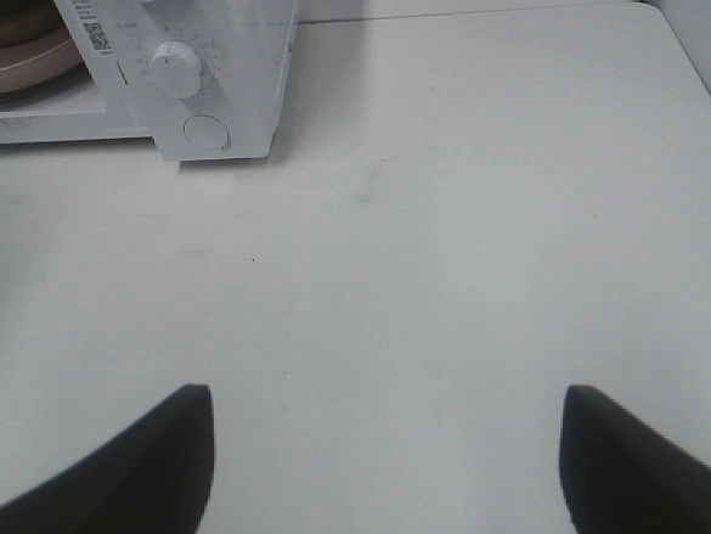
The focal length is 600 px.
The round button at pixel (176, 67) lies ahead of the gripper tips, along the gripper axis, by 357 millimeters.
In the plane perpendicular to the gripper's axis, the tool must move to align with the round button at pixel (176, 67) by 143 millimeters left and 50 millimeters up.
